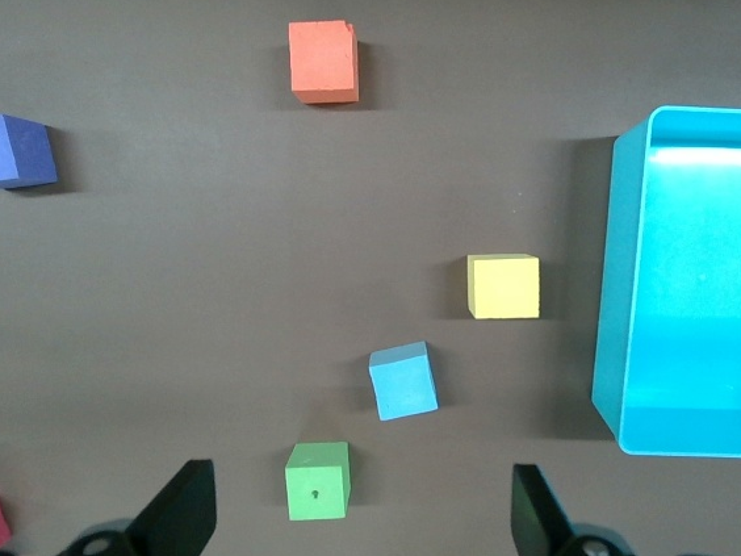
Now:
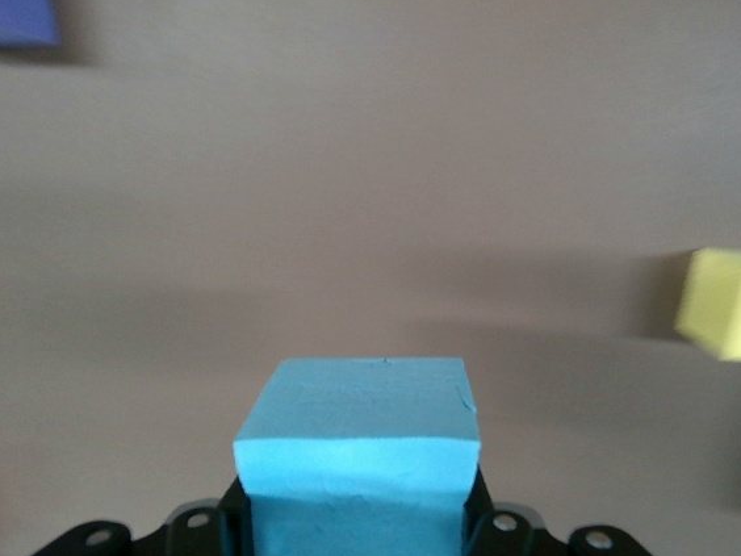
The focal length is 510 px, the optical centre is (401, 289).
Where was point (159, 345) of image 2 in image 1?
[132, 359]
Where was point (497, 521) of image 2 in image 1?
on the gripper
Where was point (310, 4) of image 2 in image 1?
[201, 138]
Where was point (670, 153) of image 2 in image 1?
[433, 193]
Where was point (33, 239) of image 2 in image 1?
[49, 300]
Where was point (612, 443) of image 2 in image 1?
[445, 391]
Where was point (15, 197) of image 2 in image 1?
[37, 275]
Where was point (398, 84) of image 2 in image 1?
[259, 176]
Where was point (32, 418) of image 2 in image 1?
[53, 423]
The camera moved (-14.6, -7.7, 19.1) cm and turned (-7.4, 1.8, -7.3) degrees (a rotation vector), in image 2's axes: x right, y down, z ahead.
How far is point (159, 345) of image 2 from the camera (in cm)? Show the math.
Match in image 1: (132, 359)
Lens distortion: small
Without the rotation = (132, 359) rotated by (7.4, -1.8, 7.3) degrees = (110, 257)
Parallax in y = 257 - 345 = -88 px
Pixels from centre = 257 - 289 = -32 px
Depth = (focal length · move down - pixels from centre · move ahead) / parallax = (510 · (-7.7) - (-32) · 19.1) / (-88) = (-3927 - (-611.2)) / (-88) = -3315.8 / (-88) = 37.7 cm
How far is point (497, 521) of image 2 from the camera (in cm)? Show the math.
Match in image 1: it moves with the camera, so can't triangulate
Estimated depth ≈ 11.4 cm
